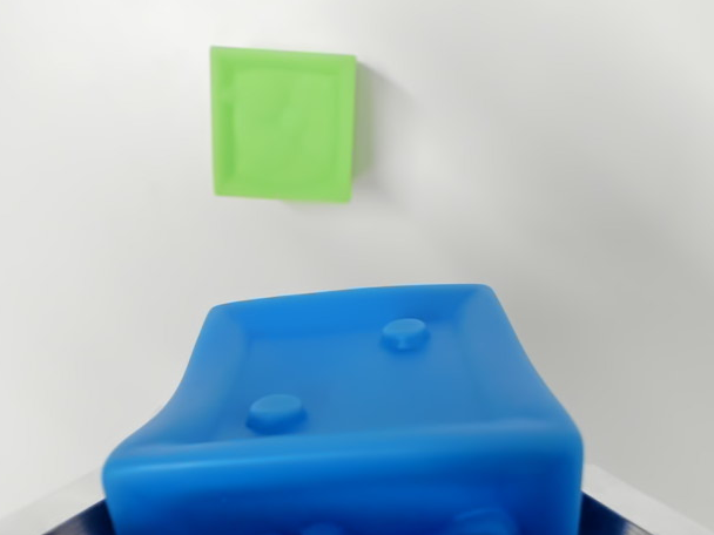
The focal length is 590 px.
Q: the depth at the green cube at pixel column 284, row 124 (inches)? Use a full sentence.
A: Looking through the camera, the green cube at pixel column 284, row 124 is about 9.0 in away.
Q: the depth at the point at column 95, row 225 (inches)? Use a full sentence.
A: Looking through the camera, the point at column 95, row 225 is about 11.4 in away.
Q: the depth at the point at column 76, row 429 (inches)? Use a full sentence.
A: Looking through the camera, the point at column 76, row 429 is about 12.6 in away.
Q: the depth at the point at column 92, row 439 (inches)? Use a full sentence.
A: Looking through the camera, the point at column 92, row 439 is about 12.7 in away.
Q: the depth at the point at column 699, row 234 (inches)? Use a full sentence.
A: Looking through the camera, the point at column 699, row 234 is about 11.3 in away.
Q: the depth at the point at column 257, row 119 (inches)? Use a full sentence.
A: Looking through the camera, the point at column 257, row 119 is about 9.0 in away.
